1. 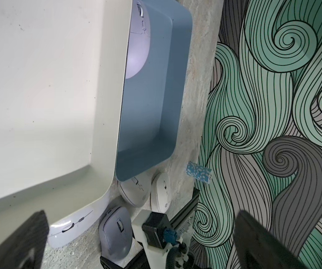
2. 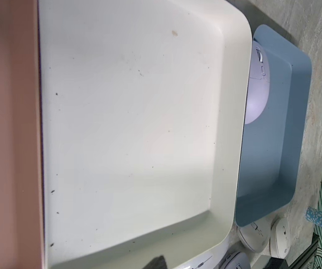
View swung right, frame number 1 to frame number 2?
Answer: no
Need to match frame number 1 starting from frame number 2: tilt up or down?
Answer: down
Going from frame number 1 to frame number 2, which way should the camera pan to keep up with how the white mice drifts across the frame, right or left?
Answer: right
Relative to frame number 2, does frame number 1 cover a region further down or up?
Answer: down
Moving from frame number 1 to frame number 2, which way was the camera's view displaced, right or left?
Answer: left
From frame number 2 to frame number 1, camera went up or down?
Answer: down
